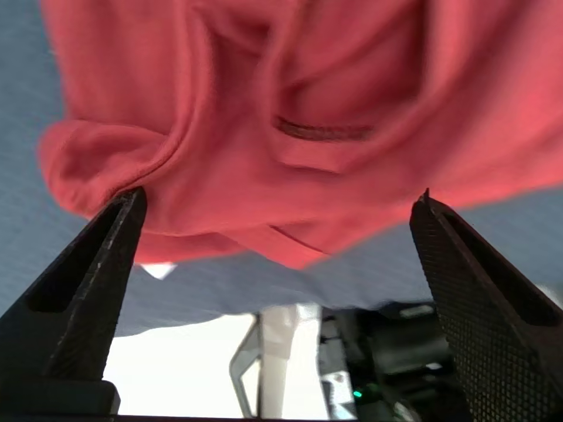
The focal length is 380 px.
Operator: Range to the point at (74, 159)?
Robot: From where the picture was taken, the point at (74, 159) is about 12.7 cm away.
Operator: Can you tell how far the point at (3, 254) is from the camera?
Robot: From the viewpoint of this photo, the point at (3, 254) is 16.0 cm away.
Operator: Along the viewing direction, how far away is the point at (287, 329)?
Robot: The z-distance from the camera to the point at (287, 329) is 56.0 cm.
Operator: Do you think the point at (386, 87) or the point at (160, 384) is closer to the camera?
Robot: Depth-wise, of the point at (386, 87) and the point at (160, 384), the nearer is the point at (386, 87).
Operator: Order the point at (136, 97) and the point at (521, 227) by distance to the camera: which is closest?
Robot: Looking at the point at (136, 97) and the point at (521, 227), the camera sits closer to the point at (136, 97).
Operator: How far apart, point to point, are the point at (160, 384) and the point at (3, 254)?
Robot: A string stretched from the point at (160, 384) to the point at (3, 254) would measure 52.5 cm.
